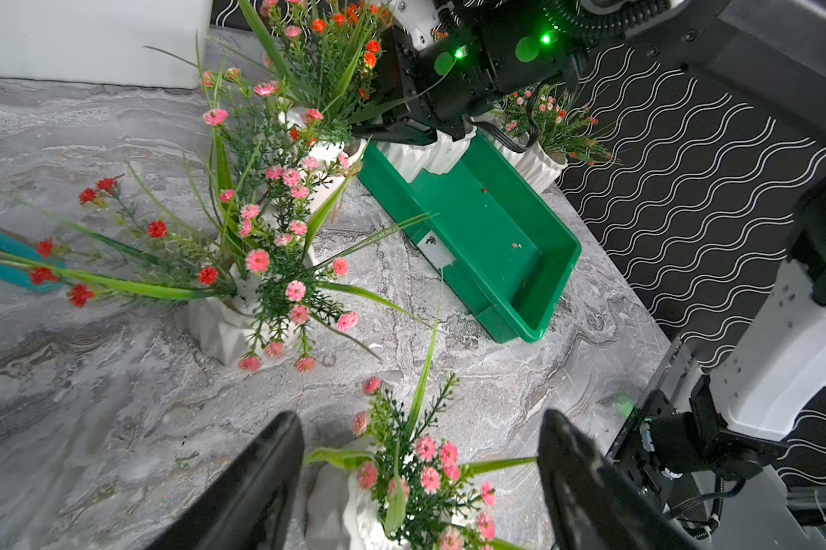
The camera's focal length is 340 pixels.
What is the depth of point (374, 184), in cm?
45.5
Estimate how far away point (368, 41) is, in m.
0.260
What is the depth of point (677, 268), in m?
0.695
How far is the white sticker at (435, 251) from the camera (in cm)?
41.2
